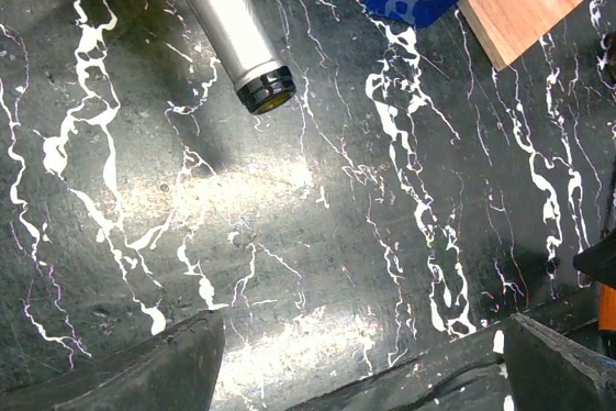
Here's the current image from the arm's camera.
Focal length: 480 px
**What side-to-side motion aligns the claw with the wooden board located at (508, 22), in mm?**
Estimate: 123 millimeters right.

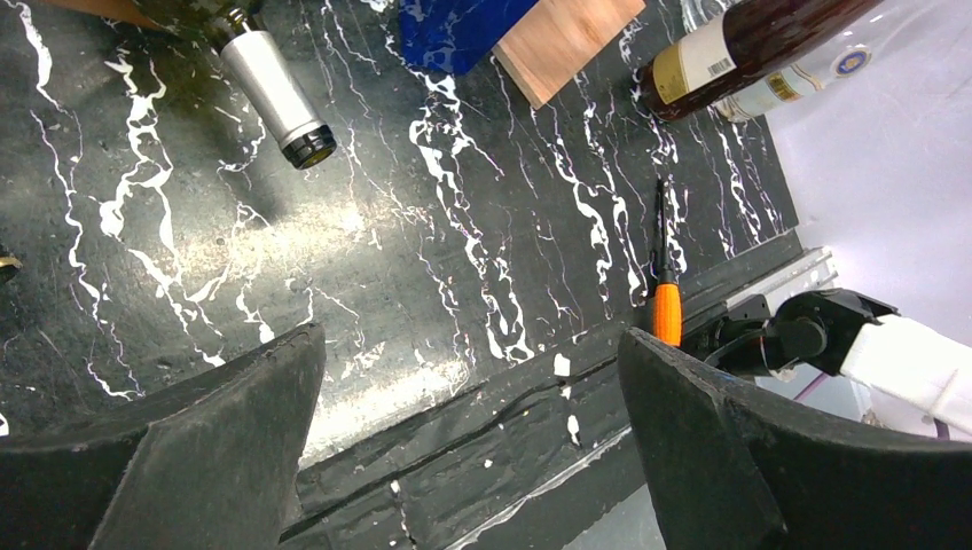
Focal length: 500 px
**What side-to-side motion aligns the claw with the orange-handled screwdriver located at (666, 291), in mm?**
Estimate: 193 millimeters right.

